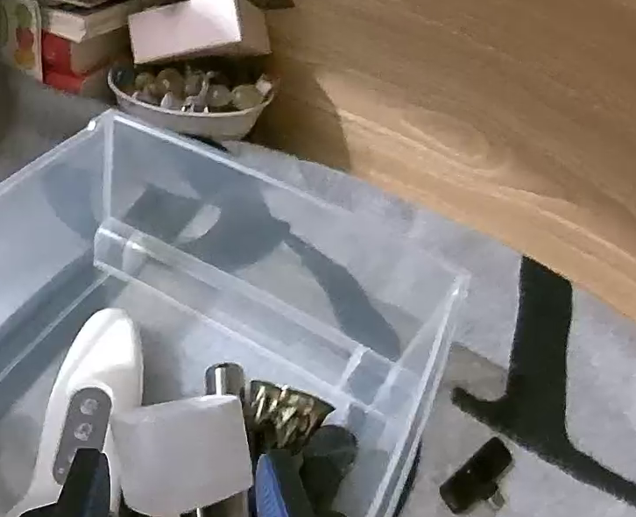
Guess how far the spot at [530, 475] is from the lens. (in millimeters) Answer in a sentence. Measured from the camera, the spot at [530, 475] is 234 mm away.
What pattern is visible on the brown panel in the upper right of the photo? The brown panel shows a wood-grain pattern.
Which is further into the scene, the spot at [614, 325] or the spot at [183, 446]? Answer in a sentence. Of the spot at [614, 325] and the spot at [183, 446], the more distant from the viewpoint is the spot at [614, 325].
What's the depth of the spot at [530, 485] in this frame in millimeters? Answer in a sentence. From the lens, the spot at [530, 485] is about 229 mm away.
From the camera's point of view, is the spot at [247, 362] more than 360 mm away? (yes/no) no
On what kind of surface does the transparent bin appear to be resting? It appears to be resting on a grey fabric-like surface with dark shapes on it.
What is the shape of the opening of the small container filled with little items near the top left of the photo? Rounded, like a bowl
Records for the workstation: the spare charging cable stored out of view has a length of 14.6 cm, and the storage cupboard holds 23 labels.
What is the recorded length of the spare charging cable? 14.6 cm
